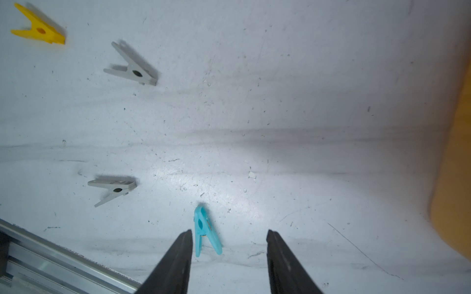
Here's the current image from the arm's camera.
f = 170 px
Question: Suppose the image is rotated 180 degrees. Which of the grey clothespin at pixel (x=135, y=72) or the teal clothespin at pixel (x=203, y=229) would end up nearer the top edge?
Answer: the teal clothespin

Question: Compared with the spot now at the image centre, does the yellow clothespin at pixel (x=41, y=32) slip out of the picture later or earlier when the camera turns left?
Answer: later

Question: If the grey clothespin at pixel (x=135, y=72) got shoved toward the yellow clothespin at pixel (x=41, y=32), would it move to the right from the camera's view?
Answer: no

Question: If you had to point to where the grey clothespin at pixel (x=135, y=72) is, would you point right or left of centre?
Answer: left

